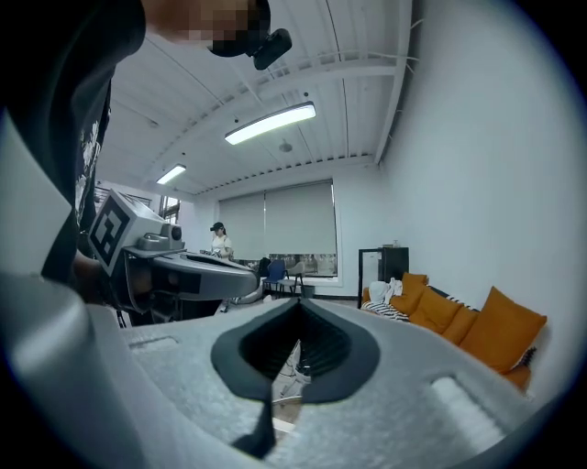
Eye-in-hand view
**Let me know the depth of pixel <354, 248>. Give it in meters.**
2.70

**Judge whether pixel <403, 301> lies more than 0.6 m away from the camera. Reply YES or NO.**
YES

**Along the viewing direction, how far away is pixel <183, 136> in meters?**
1.68

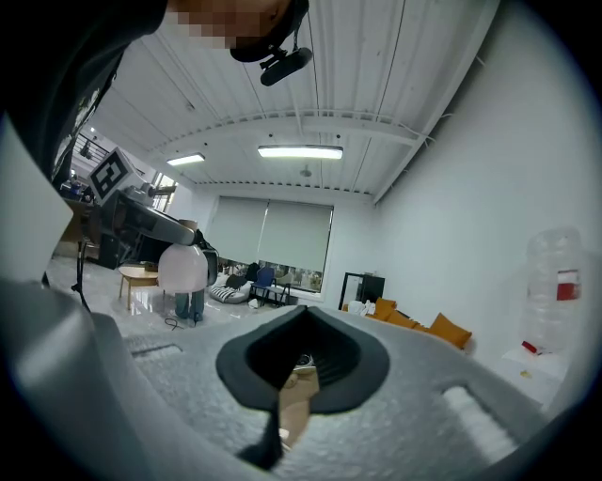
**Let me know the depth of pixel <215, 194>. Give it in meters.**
4.16

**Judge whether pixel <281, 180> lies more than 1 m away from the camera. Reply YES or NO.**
YES

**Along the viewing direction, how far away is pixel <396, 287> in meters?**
1.87

